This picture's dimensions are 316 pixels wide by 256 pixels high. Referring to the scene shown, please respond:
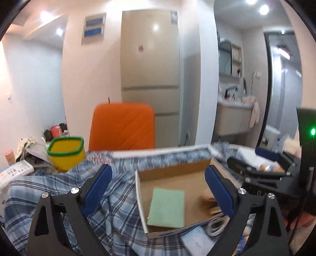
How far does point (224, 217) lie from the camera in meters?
0.182

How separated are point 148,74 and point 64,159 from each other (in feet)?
2.897

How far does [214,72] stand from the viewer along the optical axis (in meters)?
1.088

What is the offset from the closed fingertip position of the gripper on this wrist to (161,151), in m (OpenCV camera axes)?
(0.017, 0.047, 0.355)

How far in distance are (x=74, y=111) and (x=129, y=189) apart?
1580 millimetres

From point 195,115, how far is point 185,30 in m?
1.159

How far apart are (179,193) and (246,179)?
6.96 inches

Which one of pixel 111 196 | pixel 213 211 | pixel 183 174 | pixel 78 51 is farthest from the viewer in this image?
pixel 78 51

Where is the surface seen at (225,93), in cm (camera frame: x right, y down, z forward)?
(105.6, -59.1, 160.6)

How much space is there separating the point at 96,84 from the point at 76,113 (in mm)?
483

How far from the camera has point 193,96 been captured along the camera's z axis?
4.327 feet

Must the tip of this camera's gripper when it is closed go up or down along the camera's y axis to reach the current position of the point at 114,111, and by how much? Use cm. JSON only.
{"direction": "up", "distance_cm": 12.8}

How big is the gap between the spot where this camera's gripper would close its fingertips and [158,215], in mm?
143

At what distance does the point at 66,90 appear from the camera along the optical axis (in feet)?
4.055

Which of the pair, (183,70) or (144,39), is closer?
(144,39)

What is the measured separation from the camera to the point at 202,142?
139.2 centimetres

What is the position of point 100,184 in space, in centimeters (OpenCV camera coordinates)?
(-4.6, 4.3, 8.5)

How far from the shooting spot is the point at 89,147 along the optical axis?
592 millimetres

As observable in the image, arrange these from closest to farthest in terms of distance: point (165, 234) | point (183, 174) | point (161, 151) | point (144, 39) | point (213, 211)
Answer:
1. point (165, 234)
2. point (213, 211)
3. point (183, 174)
4. point (161, 151)
5. point (144, 39)

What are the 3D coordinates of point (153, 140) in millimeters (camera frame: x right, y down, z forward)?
(-17, 36, 511)

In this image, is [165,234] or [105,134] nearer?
[165,234]

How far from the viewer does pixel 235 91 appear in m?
1.613

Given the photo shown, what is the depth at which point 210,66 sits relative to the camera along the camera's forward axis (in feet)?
3.466

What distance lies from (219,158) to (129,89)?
33.81 inches

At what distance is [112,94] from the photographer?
1.405 m

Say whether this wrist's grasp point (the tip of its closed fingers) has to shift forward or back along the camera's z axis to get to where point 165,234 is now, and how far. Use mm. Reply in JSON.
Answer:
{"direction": "forward", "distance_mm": 31}

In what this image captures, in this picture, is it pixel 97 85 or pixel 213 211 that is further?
pixel 97 85
